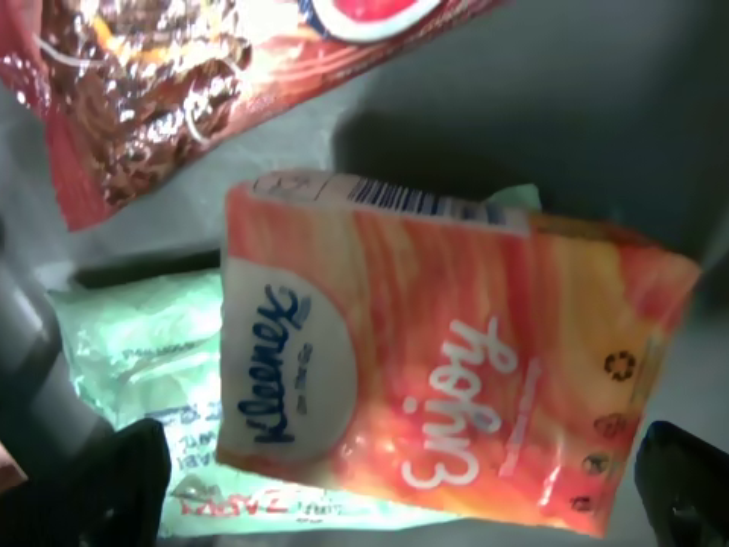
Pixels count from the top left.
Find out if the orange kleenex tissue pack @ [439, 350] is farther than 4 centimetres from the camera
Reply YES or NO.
YES

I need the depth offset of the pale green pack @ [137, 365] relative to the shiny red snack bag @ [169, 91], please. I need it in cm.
About 3.0 centimetres.

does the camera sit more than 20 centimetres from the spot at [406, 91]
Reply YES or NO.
NO

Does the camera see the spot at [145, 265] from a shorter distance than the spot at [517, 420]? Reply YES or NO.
NO

